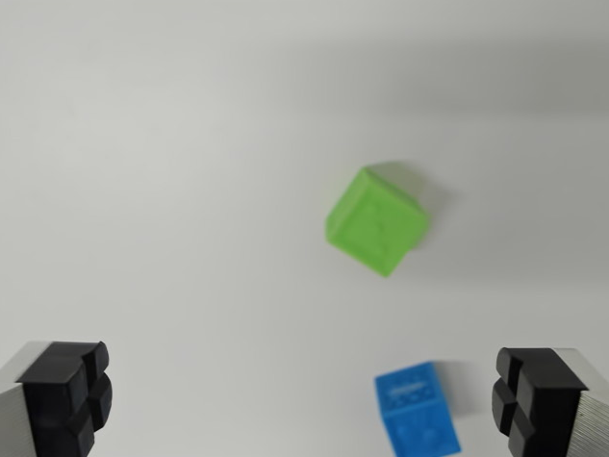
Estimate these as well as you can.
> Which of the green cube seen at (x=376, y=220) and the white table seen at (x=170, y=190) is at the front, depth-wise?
The green cube.
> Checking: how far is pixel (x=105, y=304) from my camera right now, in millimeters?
Approximately 430 mm.
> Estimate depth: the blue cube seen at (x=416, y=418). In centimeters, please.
Approximately 39.2 cm.
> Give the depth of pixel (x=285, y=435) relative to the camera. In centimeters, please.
Approximately 46.1 cm.
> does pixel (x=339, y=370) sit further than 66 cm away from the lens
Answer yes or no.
No.
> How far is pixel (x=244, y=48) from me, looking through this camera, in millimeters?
Approximately 363 mm.
